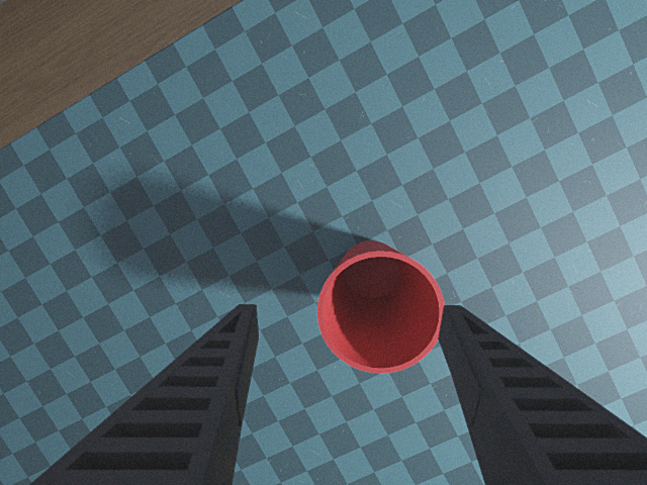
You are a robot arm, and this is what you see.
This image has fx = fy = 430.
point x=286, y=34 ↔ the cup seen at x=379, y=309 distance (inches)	9
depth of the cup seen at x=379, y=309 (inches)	13
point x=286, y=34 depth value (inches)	13
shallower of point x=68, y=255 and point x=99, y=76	point x=68, y=255
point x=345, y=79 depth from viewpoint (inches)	13
